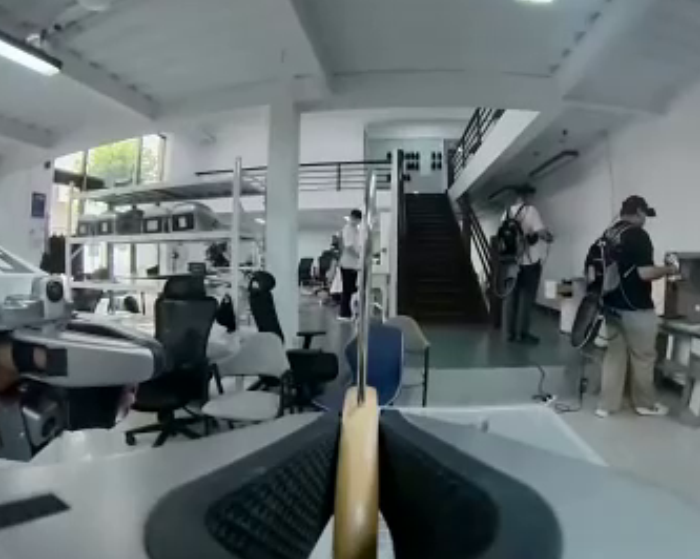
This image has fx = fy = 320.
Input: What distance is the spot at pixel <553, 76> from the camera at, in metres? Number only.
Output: 2.13
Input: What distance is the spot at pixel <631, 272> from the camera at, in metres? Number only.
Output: 1.81
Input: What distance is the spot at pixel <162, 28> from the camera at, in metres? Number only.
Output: 1.71
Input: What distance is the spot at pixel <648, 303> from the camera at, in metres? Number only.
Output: 1.80
